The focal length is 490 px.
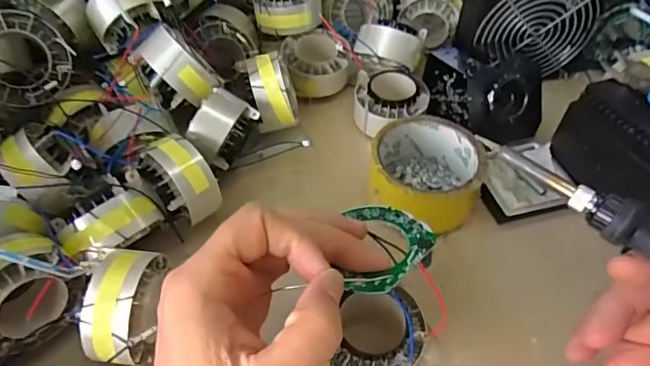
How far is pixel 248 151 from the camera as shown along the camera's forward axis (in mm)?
430

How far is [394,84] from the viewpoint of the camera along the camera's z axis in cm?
43.2

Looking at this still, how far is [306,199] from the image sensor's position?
1.297 feet

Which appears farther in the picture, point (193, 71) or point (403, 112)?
point (403, 112)

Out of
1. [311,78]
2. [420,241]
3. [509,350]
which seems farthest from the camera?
[311,78]

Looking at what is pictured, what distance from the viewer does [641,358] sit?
25.3cm

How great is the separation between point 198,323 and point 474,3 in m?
0.379

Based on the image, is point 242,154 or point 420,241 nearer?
point 420,241

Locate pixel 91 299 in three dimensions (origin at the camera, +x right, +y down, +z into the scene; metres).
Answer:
(-0.128, 0.064, 0.267)

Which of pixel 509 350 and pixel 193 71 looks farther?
pixel 193 71

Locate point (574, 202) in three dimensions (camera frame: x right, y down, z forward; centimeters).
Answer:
(12.4, 1.0, 24.2)

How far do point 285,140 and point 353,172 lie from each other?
0.072 meters

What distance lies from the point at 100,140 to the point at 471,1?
0.342m

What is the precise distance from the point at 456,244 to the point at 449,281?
0.033 meters

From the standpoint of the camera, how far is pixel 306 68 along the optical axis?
44.9cm

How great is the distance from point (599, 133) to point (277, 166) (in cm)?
25.1

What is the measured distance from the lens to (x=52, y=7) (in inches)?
14.80

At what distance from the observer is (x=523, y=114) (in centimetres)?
39.0

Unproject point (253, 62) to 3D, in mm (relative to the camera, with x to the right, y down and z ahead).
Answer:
(-60, -101, 407)

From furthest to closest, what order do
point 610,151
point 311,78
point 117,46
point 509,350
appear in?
point 311,78 > point 117,46 > point 610,151 > point 509,350

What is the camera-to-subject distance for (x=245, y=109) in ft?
1.260

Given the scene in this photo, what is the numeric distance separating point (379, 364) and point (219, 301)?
0.126 meters

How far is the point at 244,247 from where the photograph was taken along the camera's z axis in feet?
0.705
